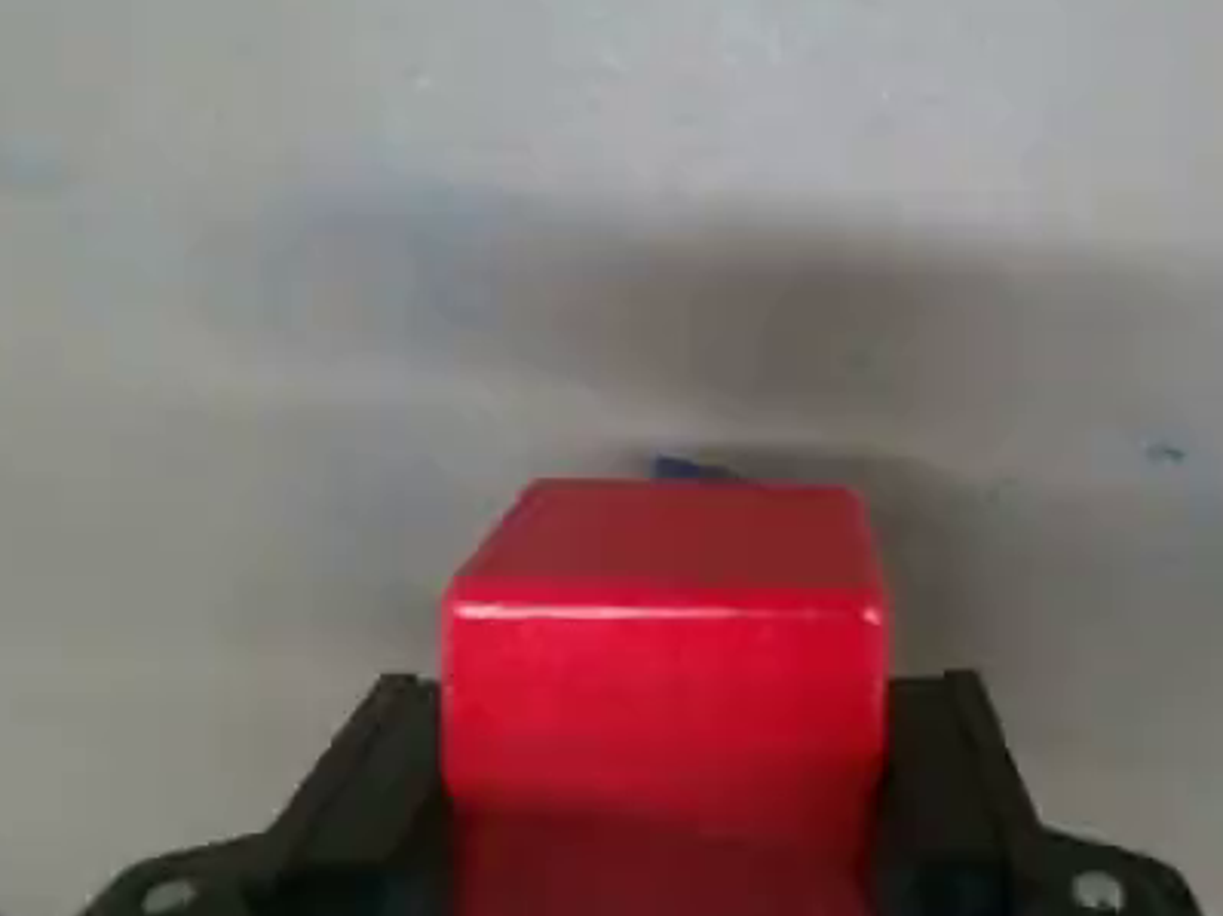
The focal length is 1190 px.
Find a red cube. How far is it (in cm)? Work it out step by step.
Position in the image: (663, 651)
Endpoints: (447, 727), (882, 739)
Size in the image = sqrt((882 - 447)^2 + (739 - 727)^2) = 435 px
True size: about 4.4 cm
Depth = focal length * true size / size in the image = 1190 * 4.4 / 435 = 12.0 cm
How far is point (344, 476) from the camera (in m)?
0.23
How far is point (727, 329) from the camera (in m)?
0.23
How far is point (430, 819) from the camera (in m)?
0.11
